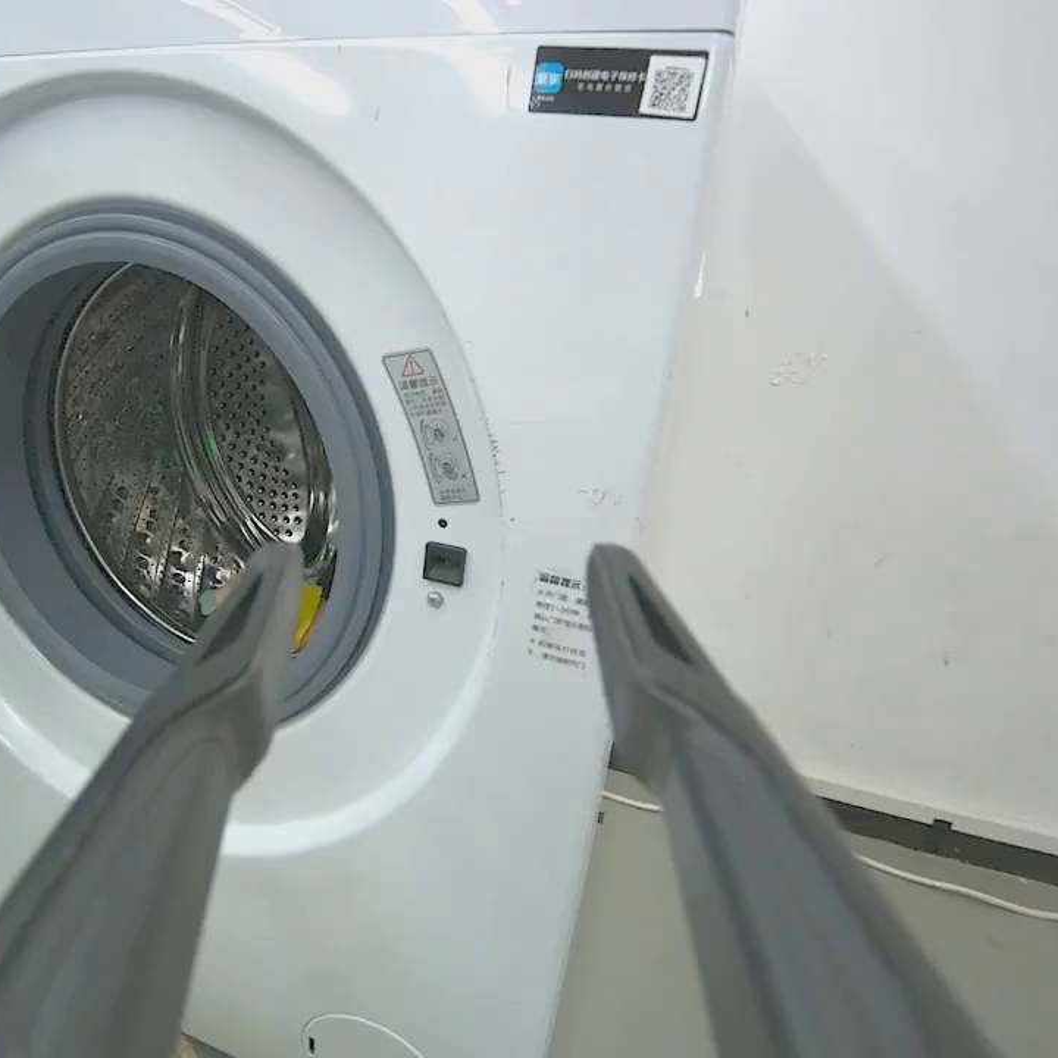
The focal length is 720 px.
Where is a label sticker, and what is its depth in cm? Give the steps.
Position in the image: (410, 365)
Edge pixels: (406, 351), (460, 502)
Span in the image = sqrt((460 - 406)^2 + (502 - 351)^2) = 160 px
True span: about 8.1 cm
Depth = focal length * true span / span in the image = 720 * 8.1 / 160 = 36.5 cm
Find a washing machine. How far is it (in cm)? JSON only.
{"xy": [234, 288], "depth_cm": 38.2}
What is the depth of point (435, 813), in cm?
41.2
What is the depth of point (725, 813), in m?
0.069
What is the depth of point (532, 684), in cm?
36.6
